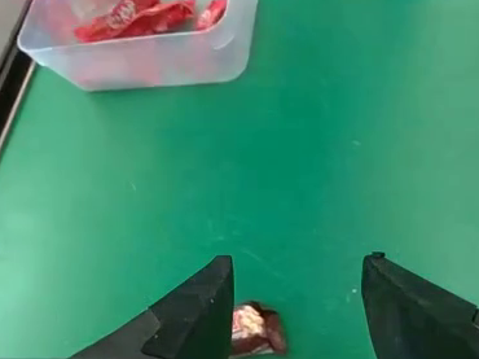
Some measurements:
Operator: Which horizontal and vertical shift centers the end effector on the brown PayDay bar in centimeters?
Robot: 1.2 centimeters to the left, 10.8 centimeters down
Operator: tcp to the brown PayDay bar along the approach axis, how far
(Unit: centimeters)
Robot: around 11.1 centimeters
